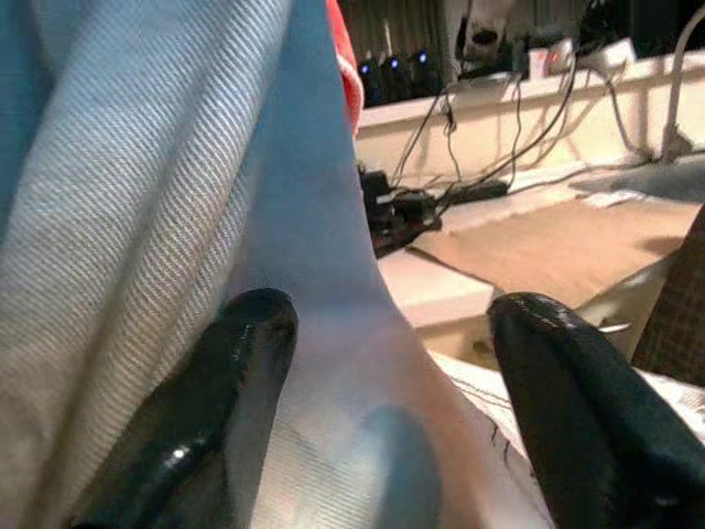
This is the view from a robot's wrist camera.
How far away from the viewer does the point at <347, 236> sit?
122 mm
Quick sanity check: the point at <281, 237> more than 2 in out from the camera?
yes
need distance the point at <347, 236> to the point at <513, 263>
565 mm
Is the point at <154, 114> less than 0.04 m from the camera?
no
